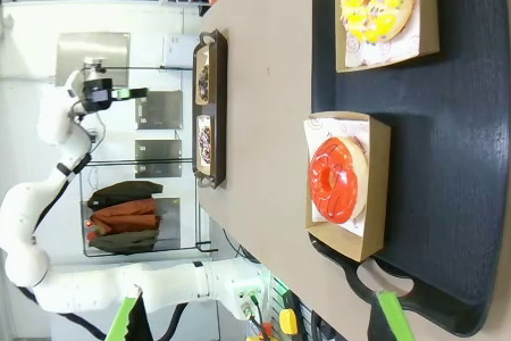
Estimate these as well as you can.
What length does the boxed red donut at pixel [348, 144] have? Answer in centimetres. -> 15.1 centimetres
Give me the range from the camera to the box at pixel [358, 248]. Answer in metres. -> 0.411 metres
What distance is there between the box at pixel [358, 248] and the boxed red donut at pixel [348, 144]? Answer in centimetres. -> 10.7 centimetres
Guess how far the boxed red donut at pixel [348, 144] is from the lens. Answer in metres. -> 0.416 metres
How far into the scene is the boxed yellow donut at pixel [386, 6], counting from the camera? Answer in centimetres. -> 33.5 centimetres
